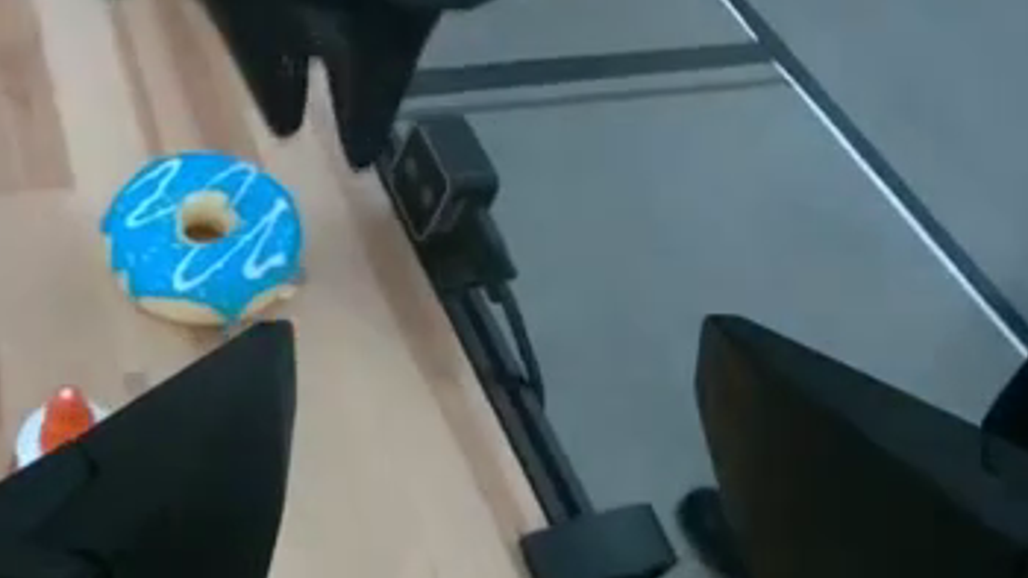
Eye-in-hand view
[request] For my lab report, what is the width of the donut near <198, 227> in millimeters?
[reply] 79 millimeters.
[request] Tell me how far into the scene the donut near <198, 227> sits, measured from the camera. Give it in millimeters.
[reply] 412 millimeters.
